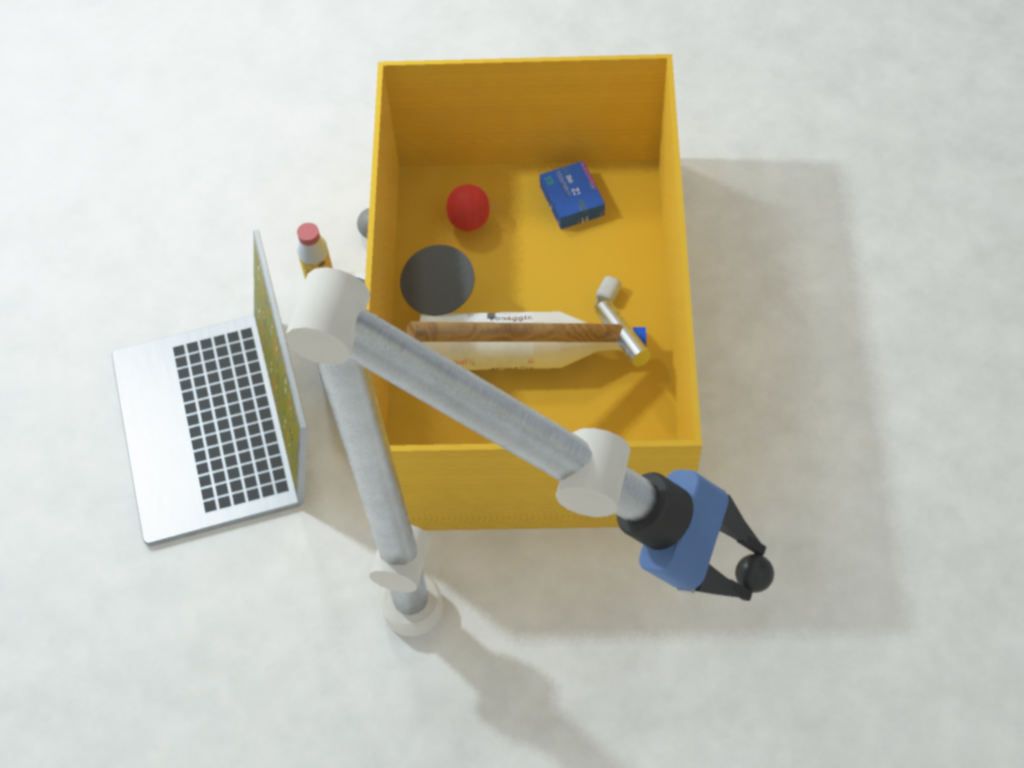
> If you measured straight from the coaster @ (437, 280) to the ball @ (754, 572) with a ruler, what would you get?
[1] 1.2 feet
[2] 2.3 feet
[2]
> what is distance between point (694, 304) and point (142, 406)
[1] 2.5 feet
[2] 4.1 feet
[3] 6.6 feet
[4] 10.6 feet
[1]
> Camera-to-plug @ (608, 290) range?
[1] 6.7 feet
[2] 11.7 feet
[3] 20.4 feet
[1]
